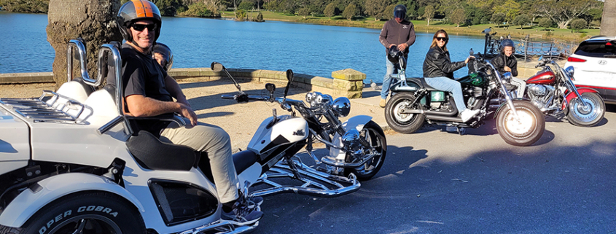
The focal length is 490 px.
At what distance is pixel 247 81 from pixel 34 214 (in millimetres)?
10223

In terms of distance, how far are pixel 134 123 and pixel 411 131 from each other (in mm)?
5276

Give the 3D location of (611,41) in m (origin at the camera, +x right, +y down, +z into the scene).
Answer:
(5.95, -1.48, 9.58)

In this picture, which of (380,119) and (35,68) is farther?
(35,68)

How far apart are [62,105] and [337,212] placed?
8.02ft

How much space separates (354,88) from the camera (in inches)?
411

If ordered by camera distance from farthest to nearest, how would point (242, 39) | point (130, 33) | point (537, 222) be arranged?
point (242, 39), point (537, 222), point (130, 33)

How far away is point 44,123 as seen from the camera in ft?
9.03

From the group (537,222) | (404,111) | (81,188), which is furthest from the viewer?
(404,111)

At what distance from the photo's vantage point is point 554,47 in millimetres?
27359

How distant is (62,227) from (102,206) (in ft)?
0.76

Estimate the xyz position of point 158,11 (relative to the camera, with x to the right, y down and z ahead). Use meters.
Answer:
(-1.03, -0.73, 3.37)

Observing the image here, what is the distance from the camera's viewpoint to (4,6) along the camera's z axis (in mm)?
59406

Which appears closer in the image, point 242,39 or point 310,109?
point 310,109

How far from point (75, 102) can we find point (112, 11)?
5727 mm

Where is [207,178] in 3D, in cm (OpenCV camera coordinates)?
(-73, 45, 353)

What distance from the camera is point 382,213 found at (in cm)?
445

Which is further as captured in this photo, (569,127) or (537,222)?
(569,127)

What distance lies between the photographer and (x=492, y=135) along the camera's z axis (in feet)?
25.4

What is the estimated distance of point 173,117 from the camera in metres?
3.24

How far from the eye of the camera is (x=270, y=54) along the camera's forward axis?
94.3 ft

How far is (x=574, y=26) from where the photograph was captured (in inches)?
2906

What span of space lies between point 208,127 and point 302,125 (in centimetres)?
106
